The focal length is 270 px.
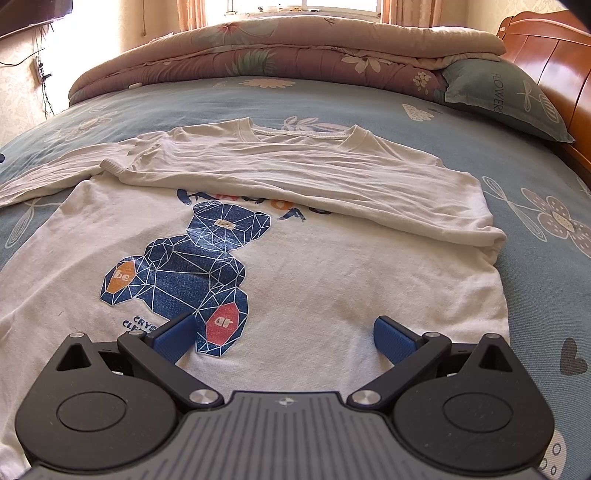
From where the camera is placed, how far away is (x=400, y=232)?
7.85 inches

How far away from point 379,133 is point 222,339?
36.0cm

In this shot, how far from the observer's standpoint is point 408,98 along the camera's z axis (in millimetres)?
602

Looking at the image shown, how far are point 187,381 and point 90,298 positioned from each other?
135mm

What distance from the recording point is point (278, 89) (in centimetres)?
58.0

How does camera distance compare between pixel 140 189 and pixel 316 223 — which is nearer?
pixel 316 223

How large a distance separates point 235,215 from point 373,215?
4.25 inches

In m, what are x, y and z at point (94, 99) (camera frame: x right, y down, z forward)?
(-0.836, -0.674, 0.836)

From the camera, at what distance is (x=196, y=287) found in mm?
166

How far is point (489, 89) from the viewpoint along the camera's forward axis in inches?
18.49

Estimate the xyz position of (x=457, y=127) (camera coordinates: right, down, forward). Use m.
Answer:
(0.356, -0.264, 0.449)

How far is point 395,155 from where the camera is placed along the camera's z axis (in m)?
0.31

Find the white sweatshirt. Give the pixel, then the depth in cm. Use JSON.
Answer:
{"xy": [332, 281], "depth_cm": 16.9}

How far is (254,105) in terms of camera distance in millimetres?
469

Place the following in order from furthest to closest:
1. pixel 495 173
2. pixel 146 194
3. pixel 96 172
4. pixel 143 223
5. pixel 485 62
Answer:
pixel 485 62 > pixel 495 173 > pixel 96 172 > pixel 146 194 > pixel 143 223

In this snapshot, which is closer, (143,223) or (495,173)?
(143,223)

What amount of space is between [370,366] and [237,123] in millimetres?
355

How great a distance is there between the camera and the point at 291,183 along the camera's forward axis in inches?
9.23
